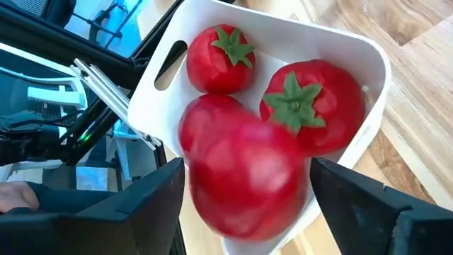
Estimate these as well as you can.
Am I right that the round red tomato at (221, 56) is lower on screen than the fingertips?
No.

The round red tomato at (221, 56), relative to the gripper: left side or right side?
Left, judging by the image.

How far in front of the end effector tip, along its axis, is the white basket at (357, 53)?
1.1 inches forward.

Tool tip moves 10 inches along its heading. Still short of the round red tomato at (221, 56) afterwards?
No.

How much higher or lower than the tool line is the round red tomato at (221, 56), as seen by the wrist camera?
Moving 1.7 inches up aligns it.

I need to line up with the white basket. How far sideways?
Probably 2.2 inches to the right.

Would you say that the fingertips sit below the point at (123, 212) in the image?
No.

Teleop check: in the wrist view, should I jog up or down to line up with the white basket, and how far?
That's 2.0 inches up, gripper frame.

